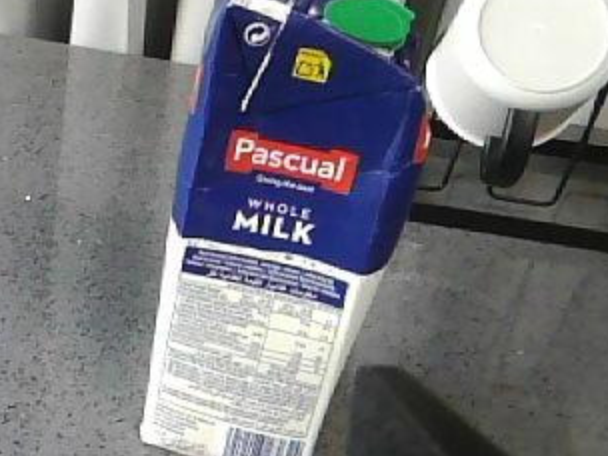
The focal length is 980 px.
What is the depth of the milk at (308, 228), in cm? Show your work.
Real size: about 8.1 cm
Endpoints: (177, 195), (392, 249)
Size in pixels = sqrt((392 - 177)^2 + (249 - 195)^2) = 222 px
Distance from the camera = focal length * real size / size in pixels = 980 * 8.1 / 222 = 35.8 cm
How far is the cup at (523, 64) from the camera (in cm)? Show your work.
Real size: about 8.8 cm
Endpoints: (460, 6), (576, 113)
Size in pixels = sqrt((576 - 460)^2 + (113 - 6)^2) = 158 px
Distance from the camera = focal length * real size / size in pixels = 980 * 8.8 / 158 = 54.6 cm
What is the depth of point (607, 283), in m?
0.590
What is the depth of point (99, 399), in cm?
44.5
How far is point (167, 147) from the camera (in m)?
0.669
